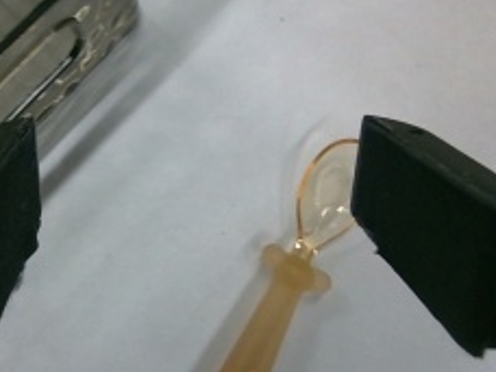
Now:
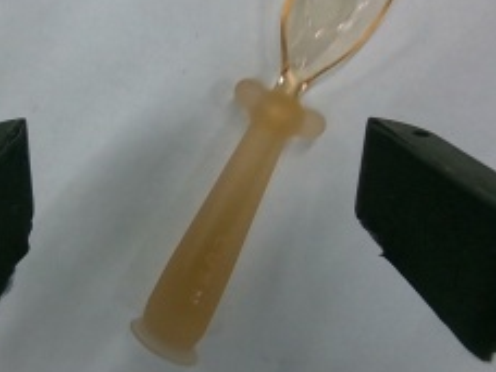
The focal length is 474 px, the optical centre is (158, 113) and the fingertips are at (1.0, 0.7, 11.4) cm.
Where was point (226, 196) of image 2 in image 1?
[257, 333]
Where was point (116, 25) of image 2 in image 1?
[172, 194]
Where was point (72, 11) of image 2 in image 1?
[140, 183]
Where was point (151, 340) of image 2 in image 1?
out of view
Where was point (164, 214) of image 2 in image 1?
[205, 346]
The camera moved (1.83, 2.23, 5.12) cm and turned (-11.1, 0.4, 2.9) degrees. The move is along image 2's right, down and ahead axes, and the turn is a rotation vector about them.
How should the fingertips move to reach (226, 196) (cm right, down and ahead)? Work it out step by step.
Match in image 1: (257, 333)
Lens distortion: small, but the shift is too small to rely on once the turn is undone
Estimated depth ≈ 13.8 cm
Right of the camera = (x − centre x) × depth / focal length = (226 − 158) × 13.8 / 474 = 2.0 cm
Down from the camera = (y − centre y) × depth / focal length = (196 − 113) × 13.8 / 474 = 2.4 cm
From the fingertips = (right, down, depth) − fingertips = (2.0, 2.4, 13.8) − (1.0, 0.7, 11.4) = (1.0, 1.7, 2.4) cm
Is that point where the fingertips would close? no
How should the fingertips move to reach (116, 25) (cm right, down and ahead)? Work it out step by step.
Match in image 1: (172, 194)
Lens distortion: small
With the camera's turn undone = (172, 194) rotated by (11.1, -0.4, -2.9) degrees = (170, 101)
Disparity in y = 101 − 25 = 76 px
Pixels from centre = 101 − 113 = -12 px
Depth = (focal length × move down − pixels from centre × move ahead) / disparity = (474 × 2.23 − (-12) × 5.12) / 76 = (1057.02 − (-61.44)) / 76 = 1118.46 / 76 = 14.7 cm
Right of the camera = (x − centre x) × depth / focal length = (116 − 158) × 14.7 / 474 = -1.3 cm
Down from the camera = (y − centre y) × depth / focal length = (25 − 113) × 14.7 / 474 = -2.7 cm
From the fingertips = (right, down, depth) − fingertips = (-1.3, -2.7, 14.7) − (1.0, 0.7, 11.4) = (-2.3, -3.4, 3.3) cm
Is that point where the fingertips would close? no
